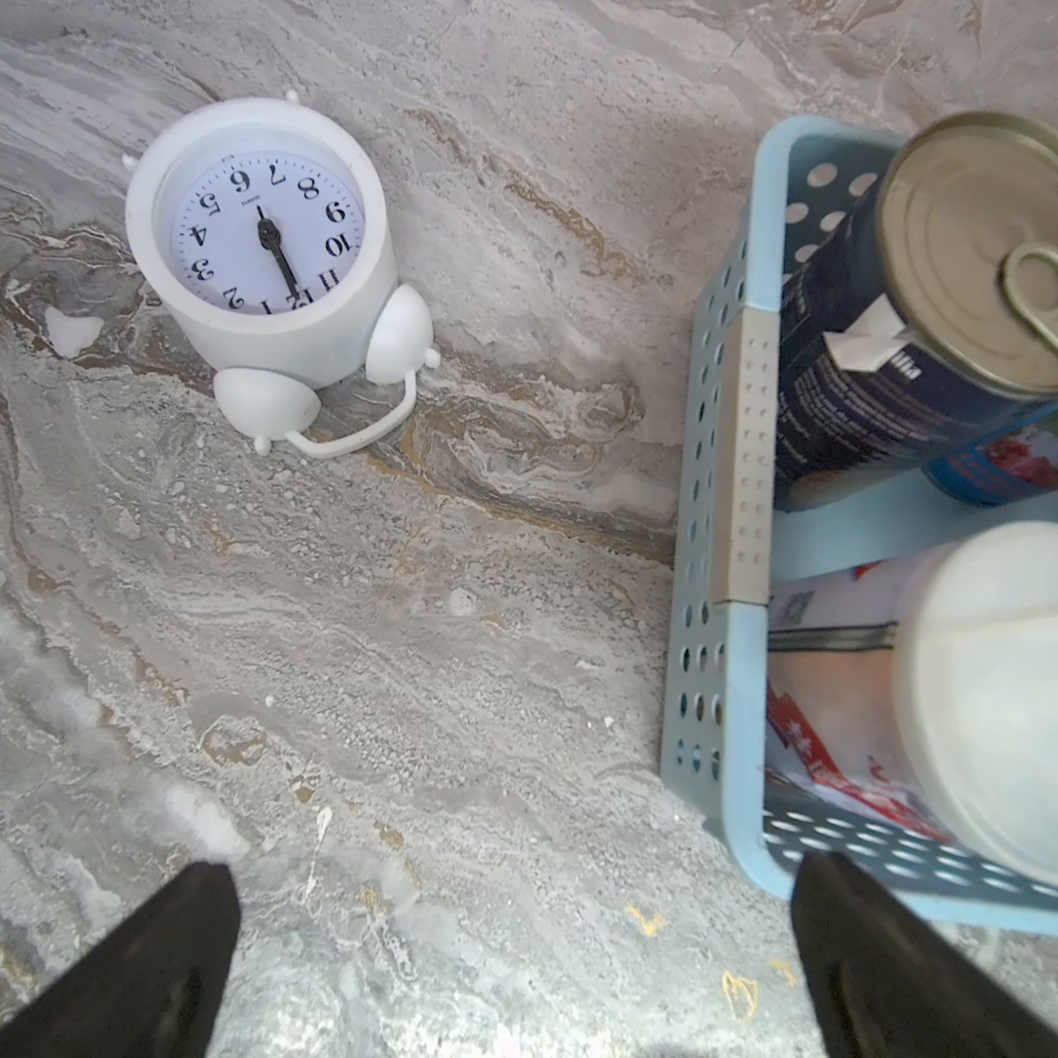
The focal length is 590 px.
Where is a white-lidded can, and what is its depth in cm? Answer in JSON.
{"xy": [991, 696], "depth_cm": 11.3}
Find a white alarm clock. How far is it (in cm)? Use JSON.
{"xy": [257, 218], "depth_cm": 21.5}
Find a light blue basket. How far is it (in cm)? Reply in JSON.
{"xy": [744, 545], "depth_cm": 15.4}
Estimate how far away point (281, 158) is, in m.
0.219
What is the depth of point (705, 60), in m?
0.284
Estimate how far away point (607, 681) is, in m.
0.227
